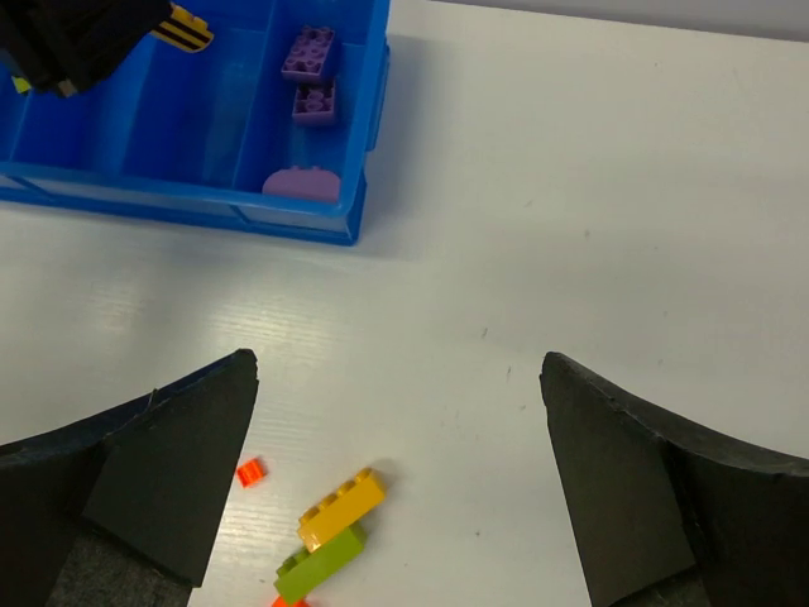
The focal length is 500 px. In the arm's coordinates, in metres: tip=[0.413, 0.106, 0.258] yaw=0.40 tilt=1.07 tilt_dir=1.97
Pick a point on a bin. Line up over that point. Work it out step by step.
Bin: at (191, 195)
Going straight down, the gripper lands at: (412, 385)
Offset right in the image ≈ -0.146 m
Offset up in the image ≈ 0.122 m
Image right, in the arm's axes = (cos(yaw), sin(yaw)) = (cos(0.40), sin(0.40)) = (0.921, 0.389)
Image up, in the arm's axes = (-sin(yaw), cos(yaw)) = (-0.389, 0.921)
Move = offset right × image right + offset up × image up = -0.146 × (0.921, 0.389) + 0.122 × (-0.389, 0.921) = (-0.182, 0.056) m
New position = tip + move = (0.413, 0.106) + (-0.182, 0.056) = (0.231, 0.162) m
Length of the move = √((-0.182)² + 0.056²) = 0.190 m
Already lined up (within 0.02 m)? 0.190 ≥ 0.02, so no
